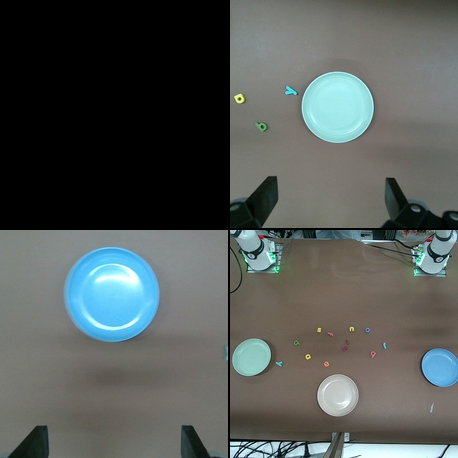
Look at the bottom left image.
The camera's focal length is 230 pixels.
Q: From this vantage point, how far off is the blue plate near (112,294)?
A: 50.0 centimetres
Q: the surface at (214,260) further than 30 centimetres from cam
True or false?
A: true
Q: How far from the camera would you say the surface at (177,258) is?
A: 47.8 centimetres
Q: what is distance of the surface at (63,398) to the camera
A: 56.7 centimetres
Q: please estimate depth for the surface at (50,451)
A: 60.1 centimetres
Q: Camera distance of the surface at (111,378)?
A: 54.8 centimetres
